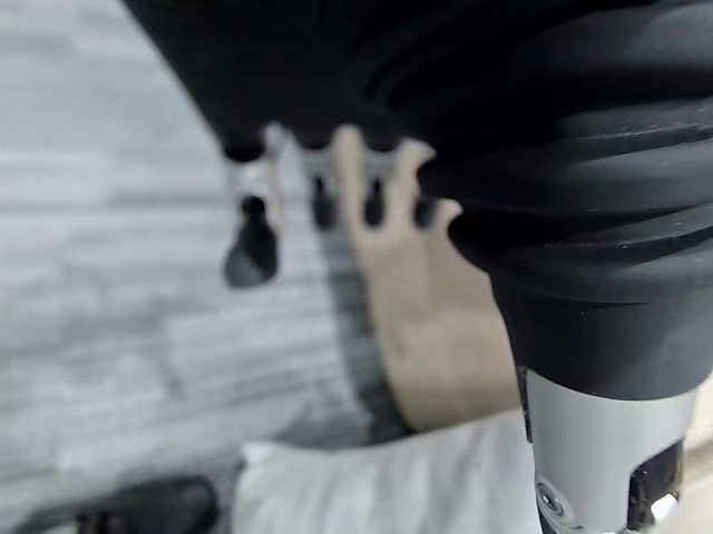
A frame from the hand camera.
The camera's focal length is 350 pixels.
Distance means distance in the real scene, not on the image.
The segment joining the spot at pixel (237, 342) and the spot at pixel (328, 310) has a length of 17.8 centimetres.
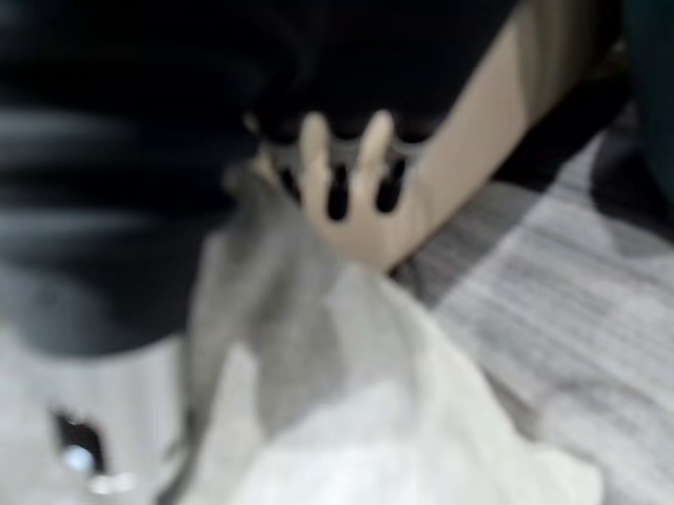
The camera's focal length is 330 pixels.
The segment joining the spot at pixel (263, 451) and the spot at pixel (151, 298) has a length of 5.3 centimetres.
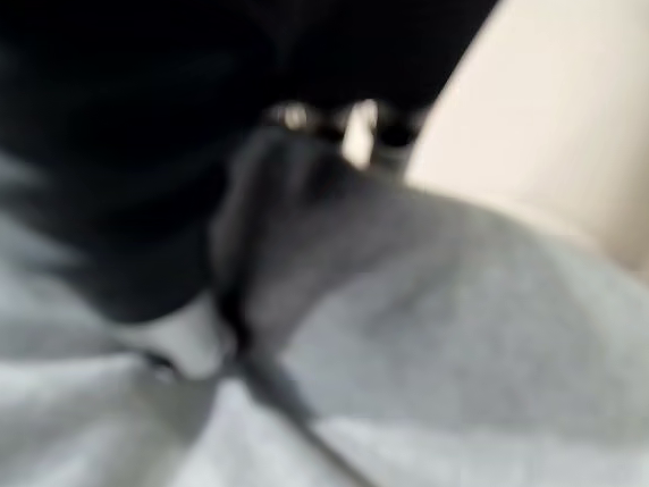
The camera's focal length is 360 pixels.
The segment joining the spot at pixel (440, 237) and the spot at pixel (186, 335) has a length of 8.3 centimetres.
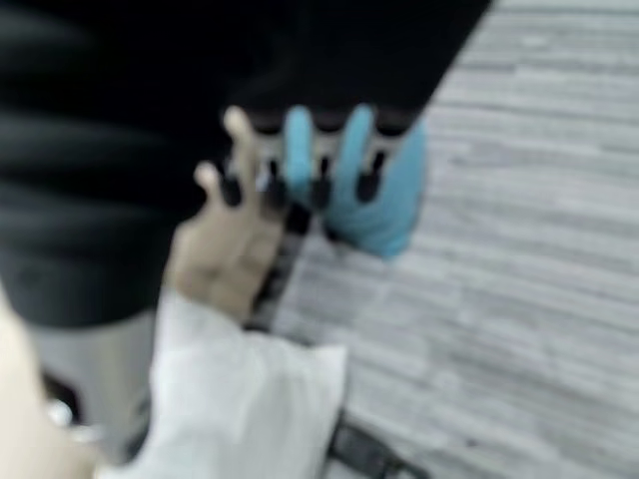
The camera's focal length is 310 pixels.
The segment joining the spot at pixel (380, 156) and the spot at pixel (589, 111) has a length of 77.7 centimetres.
